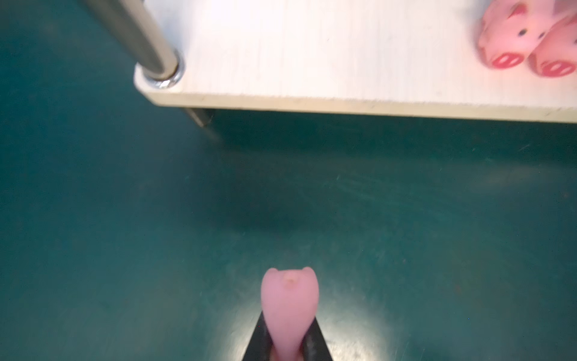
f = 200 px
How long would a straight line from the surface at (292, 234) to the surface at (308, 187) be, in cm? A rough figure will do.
About 5cm

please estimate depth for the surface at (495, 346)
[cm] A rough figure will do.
About 18cm

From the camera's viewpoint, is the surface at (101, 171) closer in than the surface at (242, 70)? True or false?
False

